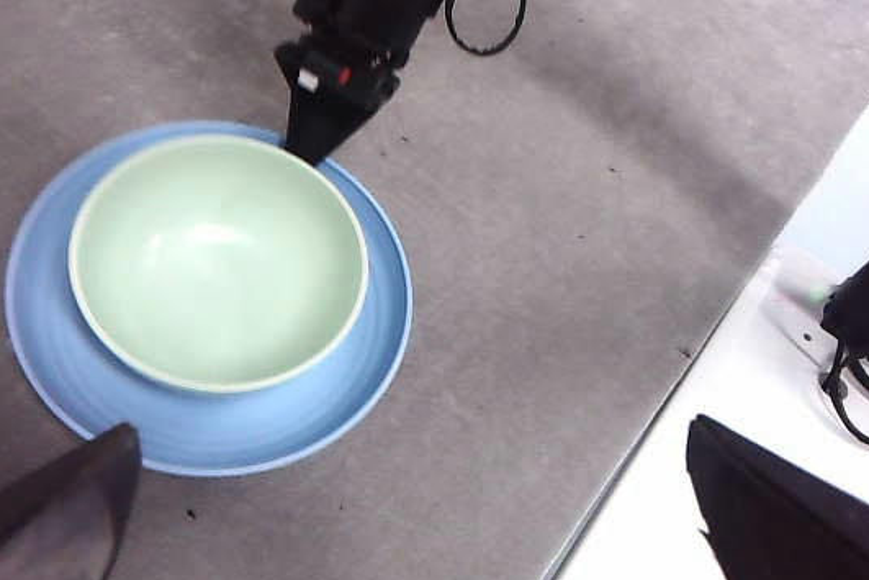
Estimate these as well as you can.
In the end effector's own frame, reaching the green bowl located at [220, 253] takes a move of 11.5 cm to the left, 7.6 cm down and 30.1 cm forward.
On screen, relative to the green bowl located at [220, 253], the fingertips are lower.
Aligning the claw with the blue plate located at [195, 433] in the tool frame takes 11.3 cm to the left and 14.2 cm down.
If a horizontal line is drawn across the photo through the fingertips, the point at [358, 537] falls below it.
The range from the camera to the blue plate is 37.6 cm.
